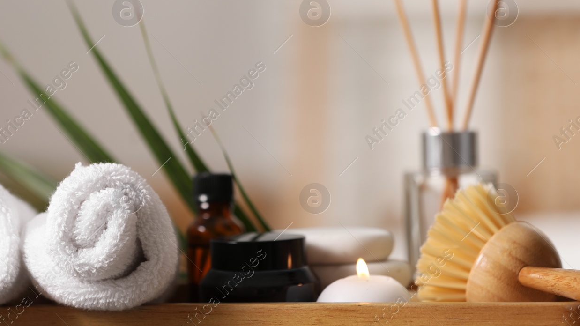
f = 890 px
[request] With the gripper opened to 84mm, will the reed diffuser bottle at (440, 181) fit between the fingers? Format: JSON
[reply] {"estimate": true}
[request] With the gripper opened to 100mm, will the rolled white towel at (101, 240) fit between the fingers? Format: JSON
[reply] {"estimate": true}
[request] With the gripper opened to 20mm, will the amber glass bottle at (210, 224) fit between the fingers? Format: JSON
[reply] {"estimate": false}
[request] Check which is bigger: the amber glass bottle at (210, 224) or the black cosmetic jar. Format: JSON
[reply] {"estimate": "amber glass bottle"}
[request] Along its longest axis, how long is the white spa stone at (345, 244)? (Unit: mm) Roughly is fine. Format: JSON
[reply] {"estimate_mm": 66}
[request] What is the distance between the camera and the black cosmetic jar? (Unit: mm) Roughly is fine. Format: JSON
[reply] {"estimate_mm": 485}
